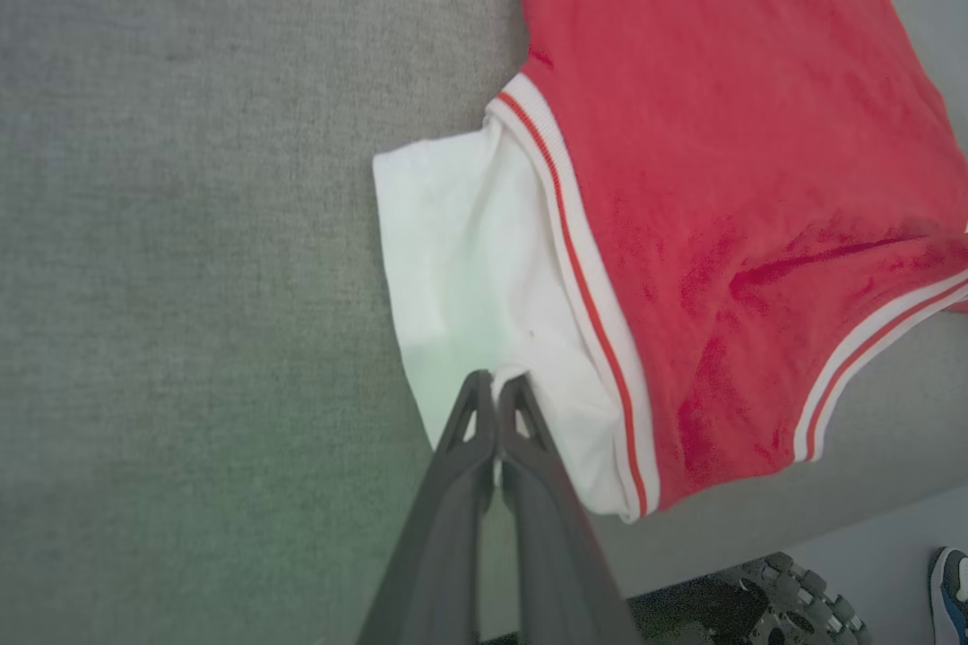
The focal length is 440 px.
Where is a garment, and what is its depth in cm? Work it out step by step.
Location: (760, 218)
Opposite edges: (530, 36), (824, 438)
Apparent size = sqrt((824 - 530)^2 + (438 - 36)^2) = 498 px
Real size: about 20.8 cm
Distance from the camera = focal length * real size / apparent size = 440 * 20.8 / 498 = 18.4 cm
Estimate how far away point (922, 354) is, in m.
0.249
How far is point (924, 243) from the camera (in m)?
0.209
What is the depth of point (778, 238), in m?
0.184
